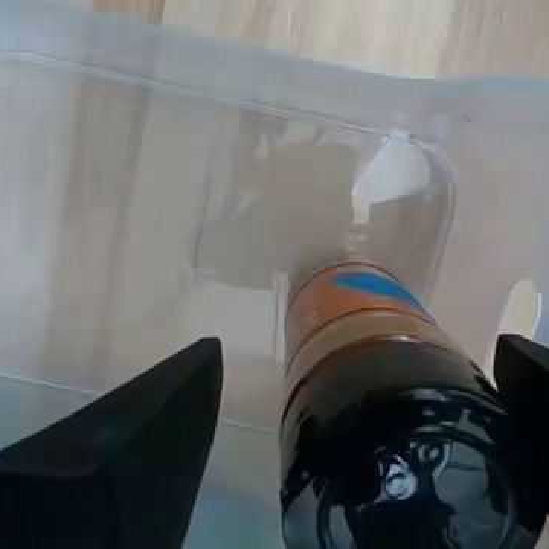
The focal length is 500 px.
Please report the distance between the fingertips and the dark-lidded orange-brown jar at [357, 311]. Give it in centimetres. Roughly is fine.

About 1cm straight-line.

